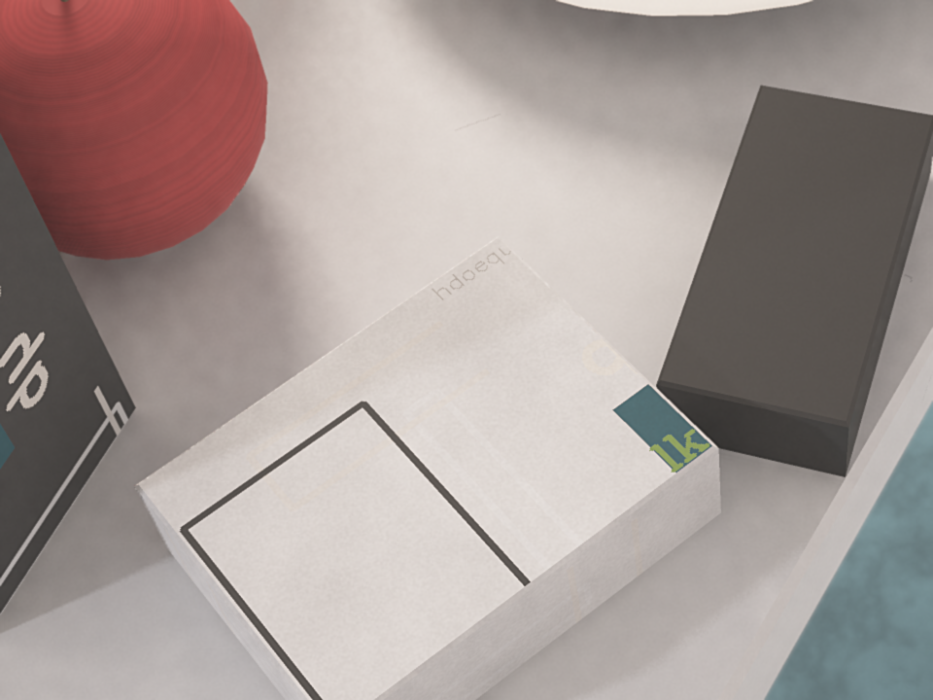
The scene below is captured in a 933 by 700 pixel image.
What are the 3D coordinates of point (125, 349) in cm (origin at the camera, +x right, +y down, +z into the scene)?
(-7.6, 0.0, 43.5)

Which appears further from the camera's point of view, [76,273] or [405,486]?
[76,273]

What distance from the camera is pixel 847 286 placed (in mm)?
395

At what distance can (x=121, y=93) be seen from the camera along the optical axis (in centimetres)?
40.0

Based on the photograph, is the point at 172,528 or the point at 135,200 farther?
the point at 135,200

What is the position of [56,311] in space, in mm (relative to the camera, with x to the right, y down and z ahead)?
(-81, -8, 384)

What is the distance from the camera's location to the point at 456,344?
39.2cm

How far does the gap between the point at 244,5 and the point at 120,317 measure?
0.098 meters

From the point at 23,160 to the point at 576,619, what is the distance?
0.488 feet

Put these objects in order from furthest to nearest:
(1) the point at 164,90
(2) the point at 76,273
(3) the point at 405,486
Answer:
(2) the point at 76,273
(1) the point at 164,90
(3) the point at 405,486

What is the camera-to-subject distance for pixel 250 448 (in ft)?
1.259

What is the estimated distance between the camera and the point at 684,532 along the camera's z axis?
1.269 ft

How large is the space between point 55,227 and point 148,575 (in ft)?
0.254

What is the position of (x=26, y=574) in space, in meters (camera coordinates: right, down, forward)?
(-0.092, 0.047, 0.404)

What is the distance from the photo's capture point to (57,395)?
39.4 cm

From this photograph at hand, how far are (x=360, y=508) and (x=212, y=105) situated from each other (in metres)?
0.096

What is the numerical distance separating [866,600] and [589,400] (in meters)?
0.813

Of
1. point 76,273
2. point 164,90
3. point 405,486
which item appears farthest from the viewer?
point 76,273

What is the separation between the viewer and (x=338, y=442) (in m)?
0.382

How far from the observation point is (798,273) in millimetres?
398

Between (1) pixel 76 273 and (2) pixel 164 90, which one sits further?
(1) pixel 76 273

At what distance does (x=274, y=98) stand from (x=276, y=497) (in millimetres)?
131

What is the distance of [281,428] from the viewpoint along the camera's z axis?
38.6 centimetres
